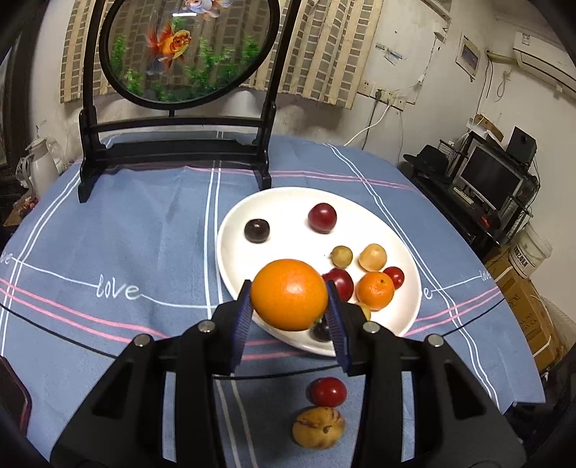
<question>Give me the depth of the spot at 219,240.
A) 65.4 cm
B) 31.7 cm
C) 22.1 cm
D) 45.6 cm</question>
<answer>C) 22.1 cm</answer>
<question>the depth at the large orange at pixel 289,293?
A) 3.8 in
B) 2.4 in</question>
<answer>A) 3.8 in</answer>
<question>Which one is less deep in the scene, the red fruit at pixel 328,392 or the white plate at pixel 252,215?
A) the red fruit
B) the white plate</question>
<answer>A) the red fruit</answer>
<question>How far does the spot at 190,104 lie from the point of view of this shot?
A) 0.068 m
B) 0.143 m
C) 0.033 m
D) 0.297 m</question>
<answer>D) 0.297 m</answer>
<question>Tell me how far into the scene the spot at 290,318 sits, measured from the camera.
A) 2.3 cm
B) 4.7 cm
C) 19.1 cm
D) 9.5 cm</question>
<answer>D) 9.5 cm</answer>
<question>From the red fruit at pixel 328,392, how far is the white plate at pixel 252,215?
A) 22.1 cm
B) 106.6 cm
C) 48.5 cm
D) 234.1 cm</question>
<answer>A) 22.1 cm</answer>
